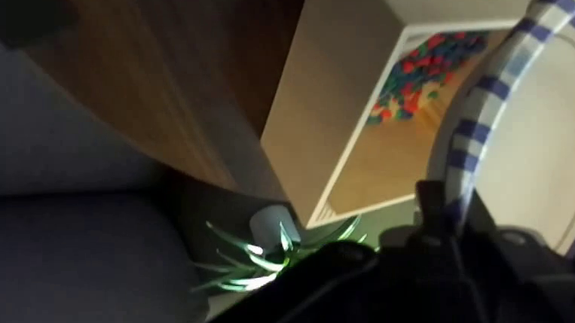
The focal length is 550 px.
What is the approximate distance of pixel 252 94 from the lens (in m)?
0.29

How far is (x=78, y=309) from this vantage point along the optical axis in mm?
989

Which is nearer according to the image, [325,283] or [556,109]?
[325,283]

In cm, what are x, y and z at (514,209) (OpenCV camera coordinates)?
(8.6, 1.8, 20.1)

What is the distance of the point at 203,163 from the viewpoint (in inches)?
12.39

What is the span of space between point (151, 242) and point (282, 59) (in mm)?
888

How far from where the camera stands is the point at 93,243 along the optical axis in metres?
1.05

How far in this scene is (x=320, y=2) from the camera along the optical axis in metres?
0.24

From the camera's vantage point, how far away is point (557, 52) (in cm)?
18.2

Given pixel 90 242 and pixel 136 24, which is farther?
pixel 90 242

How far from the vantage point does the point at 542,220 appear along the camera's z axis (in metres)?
0.21

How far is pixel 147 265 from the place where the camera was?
1.07m

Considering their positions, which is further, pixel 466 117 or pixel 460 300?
pixel 466 117

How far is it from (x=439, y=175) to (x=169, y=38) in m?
0.14

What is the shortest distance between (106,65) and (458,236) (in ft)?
0.54

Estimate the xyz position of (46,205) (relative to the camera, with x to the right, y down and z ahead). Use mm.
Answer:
(-445, 80, 1090)

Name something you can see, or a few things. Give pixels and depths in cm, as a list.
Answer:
- open box [335,73]: 23.5 cm
